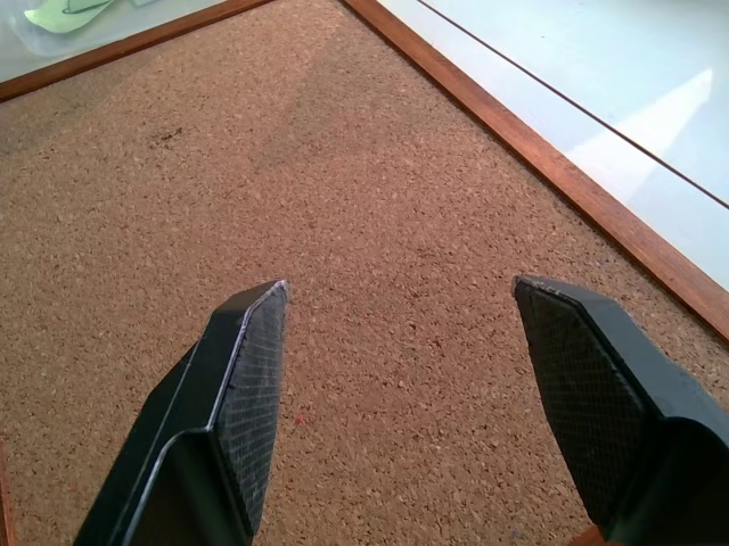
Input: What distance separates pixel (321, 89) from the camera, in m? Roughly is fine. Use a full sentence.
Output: The distance between the camera and pixel (321, 89) comes out to 0.27 meters.
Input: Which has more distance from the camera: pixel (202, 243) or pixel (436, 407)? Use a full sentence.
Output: Looking at pixel (436, 407) and pixel (202, 243), the one further back is pixel (202, 243).
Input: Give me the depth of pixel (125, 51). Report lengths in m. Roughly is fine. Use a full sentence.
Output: Looking through the camera, pixel (125, 51) is about 0.31 meters away.
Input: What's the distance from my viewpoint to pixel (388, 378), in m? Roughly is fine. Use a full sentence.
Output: The range from the camera to pixel (388, 378) is 0.18 meters.
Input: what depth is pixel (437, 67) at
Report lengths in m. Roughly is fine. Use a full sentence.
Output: Along the camera's viewing axis, pixel (437, 67) is 0.27 meters out.
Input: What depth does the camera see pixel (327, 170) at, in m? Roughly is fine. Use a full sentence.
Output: From the viewpoint of this photo, pixel (327, 170) is 0.24 meters away.
